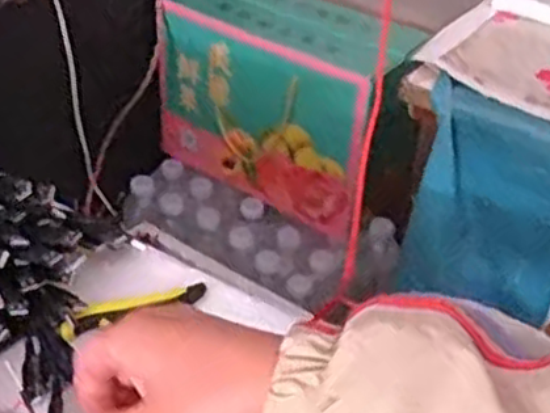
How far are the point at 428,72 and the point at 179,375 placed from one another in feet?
1.79

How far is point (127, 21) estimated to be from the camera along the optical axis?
1.09m

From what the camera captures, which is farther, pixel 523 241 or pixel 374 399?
pixel 523 241

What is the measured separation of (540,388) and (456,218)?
0.56 meters

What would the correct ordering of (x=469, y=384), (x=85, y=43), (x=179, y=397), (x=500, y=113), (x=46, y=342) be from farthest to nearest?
(x=85, y=43), (x=500, y=113), (x=46, y=342), (x=179, y=397), (x=469, y=384)

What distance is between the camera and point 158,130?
120.9 centimetres

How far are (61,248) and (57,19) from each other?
1.547 ft

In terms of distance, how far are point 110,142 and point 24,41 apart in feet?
0.75

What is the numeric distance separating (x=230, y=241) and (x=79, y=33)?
0.31 m

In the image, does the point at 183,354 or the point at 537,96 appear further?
the point at 537,96

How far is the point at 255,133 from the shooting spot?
112.9 centimetres

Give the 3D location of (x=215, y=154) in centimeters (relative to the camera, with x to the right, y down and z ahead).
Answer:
(-8.0, -7.1, 119.3)

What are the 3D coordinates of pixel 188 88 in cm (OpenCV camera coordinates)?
(-11.5, -15.5, 116.6)

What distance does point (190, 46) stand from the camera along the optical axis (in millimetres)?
1129

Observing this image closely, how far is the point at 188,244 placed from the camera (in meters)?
1.12

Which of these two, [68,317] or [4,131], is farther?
[4,131]

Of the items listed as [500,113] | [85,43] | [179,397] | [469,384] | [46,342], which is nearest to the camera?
[469,384]

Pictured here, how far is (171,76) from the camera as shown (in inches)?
46.14

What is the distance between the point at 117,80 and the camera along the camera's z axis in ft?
3.68

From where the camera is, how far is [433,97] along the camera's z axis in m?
0.84

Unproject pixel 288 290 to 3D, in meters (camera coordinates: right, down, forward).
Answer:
(0.016, 0.105, 1.083)

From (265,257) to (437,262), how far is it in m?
0.25

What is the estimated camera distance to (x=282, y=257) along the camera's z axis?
114.4 cm
